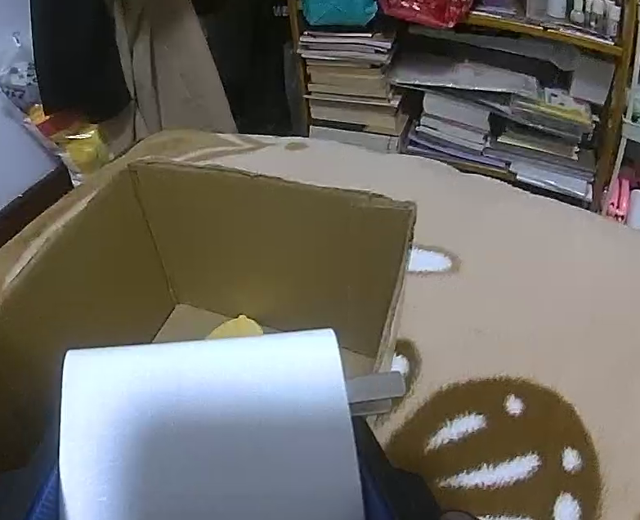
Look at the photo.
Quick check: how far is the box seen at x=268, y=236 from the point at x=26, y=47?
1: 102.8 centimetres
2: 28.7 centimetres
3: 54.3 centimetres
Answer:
1
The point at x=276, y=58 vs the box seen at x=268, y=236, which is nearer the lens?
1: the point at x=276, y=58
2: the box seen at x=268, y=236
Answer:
2
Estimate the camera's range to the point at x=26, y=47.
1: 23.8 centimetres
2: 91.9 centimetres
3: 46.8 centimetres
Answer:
2
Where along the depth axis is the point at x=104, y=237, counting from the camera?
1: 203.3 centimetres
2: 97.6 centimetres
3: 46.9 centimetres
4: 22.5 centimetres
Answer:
4
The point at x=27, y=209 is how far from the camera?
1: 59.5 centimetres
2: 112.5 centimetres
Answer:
2
